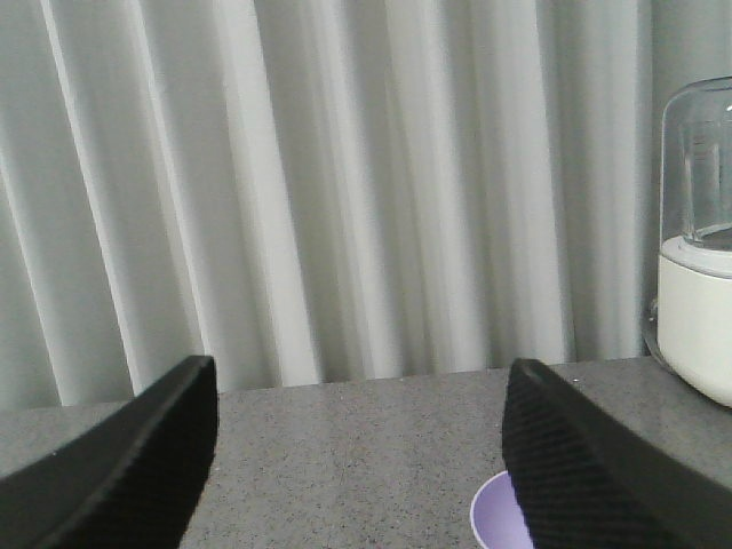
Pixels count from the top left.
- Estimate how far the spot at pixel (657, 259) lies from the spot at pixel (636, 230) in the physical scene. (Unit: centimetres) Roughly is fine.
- The Euclidean distance from the spot at pixel (636, 230) to the spot at pixel (657, 259) measures 5 centimetres.
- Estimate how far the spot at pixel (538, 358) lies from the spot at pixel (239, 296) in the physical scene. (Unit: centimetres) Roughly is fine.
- The Euclidean distance from the spot at pixel (239, 296) to the spot at pixel (538, 358) measures 46 centimetres.
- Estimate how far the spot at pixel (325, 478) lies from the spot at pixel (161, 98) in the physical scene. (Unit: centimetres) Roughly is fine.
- The Euclidean distance from the spot at pixel (161, 98) to the spot at pixel (325, 478) measures 52 centimetres.
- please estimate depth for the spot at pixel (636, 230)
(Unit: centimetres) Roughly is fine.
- The distance from the camera to the spot at pixel (636, 230) comes out to 77 centimetres.
